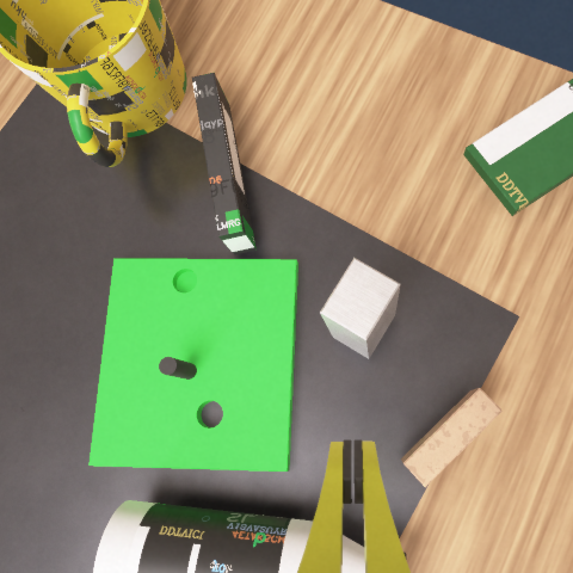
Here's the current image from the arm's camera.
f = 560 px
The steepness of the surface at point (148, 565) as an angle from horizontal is 6°.
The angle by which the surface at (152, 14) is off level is 87°.
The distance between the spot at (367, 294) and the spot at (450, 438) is 0.089 metres.
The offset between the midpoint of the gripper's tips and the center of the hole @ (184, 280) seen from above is 0.135 metres.
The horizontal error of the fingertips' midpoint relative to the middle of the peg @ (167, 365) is 0.104 metres.
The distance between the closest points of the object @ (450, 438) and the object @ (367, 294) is 0.051 metres.
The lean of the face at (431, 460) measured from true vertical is 90°.
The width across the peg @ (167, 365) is 0.009 metres.
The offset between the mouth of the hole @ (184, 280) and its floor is 0.006 metres.
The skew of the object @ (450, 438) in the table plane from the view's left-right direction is 42°.
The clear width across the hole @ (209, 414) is 0.015 metres.
